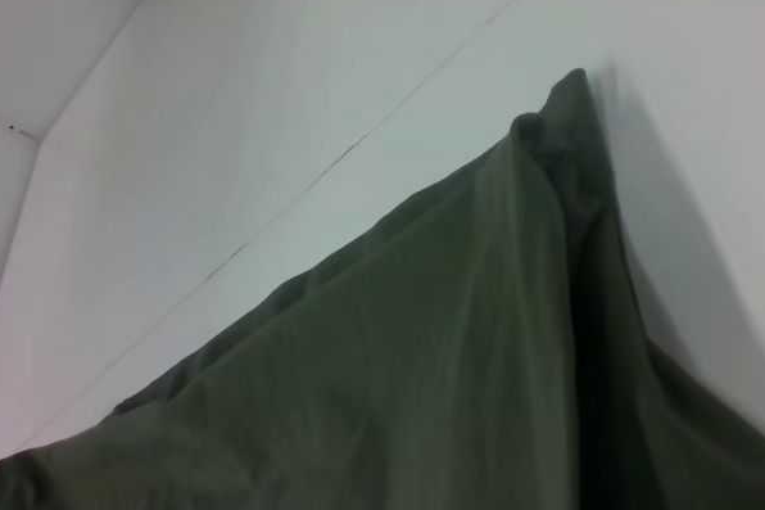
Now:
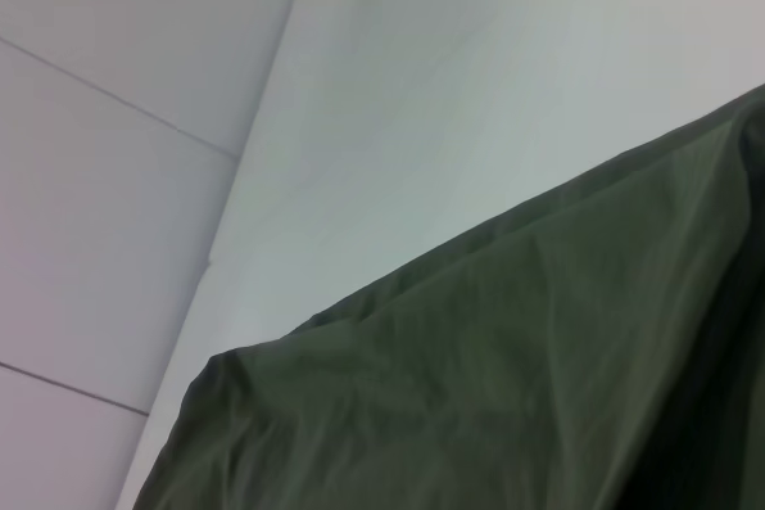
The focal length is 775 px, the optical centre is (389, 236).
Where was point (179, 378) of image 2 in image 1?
out of view
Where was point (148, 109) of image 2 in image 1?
out of view
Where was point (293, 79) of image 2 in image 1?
[31, 280]
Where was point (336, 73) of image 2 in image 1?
[79, 283]
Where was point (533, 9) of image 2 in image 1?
[287, 247]
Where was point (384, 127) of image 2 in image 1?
[135, 366]
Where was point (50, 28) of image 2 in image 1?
out of view
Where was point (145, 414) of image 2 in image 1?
out of view
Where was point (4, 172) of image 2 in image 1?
out of view
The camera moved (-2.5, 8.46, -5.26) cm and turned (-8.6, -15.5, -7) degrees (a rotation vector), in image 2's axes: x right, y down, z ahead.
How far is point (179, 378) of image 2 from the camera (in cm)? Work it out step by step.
Same point in image 1: out of view, so can't triangulate
Depth ≈ 92.8 cm
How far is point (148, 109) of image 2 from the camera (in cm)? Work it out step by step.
Same point in image 1: out of view, so can't triangulate
Depth ≈ 113.1 cm
